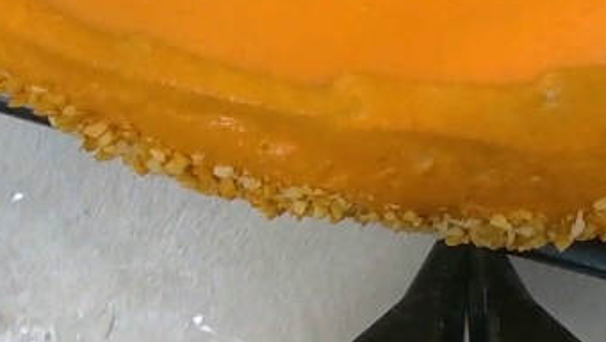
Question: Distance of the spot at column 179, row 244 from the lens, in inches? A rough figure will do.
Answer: 6 inches

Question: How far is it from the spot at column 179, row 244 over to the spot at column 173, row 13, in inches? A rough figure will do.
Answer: 3 inches

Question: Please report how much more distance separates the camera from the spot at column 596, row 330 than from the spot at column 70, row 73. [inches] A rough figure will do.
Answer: 2 inches

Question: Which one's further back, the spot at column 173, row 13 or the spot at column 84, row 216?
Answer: the spot at column 84, row 216

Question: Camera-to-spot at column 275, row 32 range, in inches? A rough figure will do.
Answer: 3 inches

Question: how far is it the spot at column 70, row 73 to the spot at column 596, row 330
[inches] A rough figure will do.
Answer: 4 inches

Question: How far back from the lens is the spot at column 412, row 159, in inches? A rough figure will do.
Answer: 3 inches

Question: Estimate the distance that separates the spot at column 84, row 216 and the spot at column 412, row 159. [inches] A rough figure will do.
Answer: 4 inches

